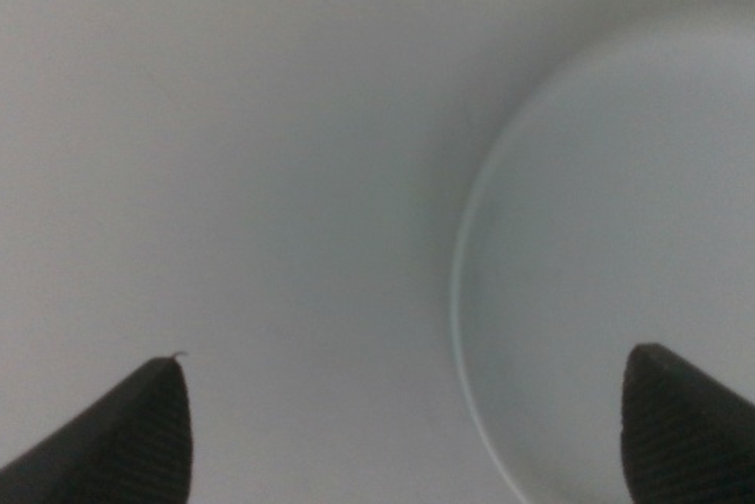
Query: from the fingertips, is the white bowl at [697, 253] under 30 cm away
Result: yes
